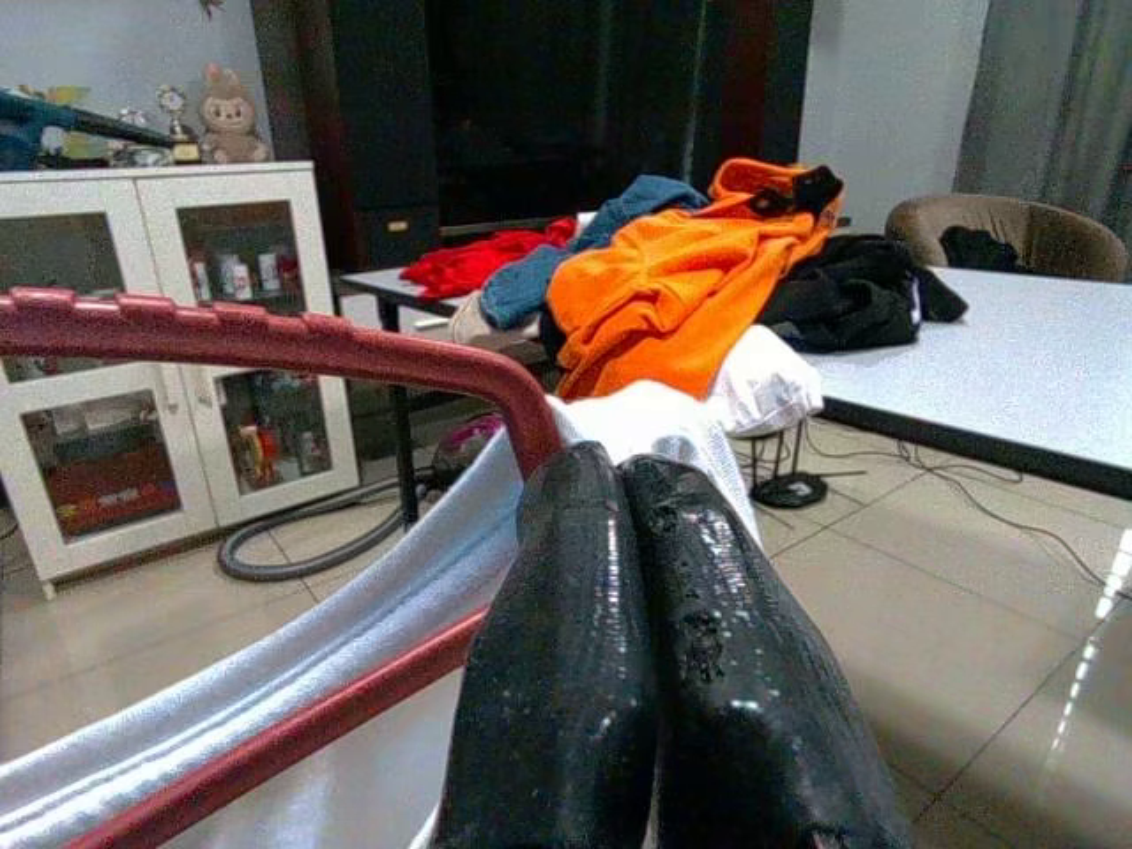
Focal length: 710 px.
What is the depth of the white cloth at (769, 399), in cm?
62.0
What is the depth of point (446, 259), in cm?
106.4
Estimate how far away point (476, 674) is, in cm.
6.2
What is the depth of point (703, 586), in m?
0.065
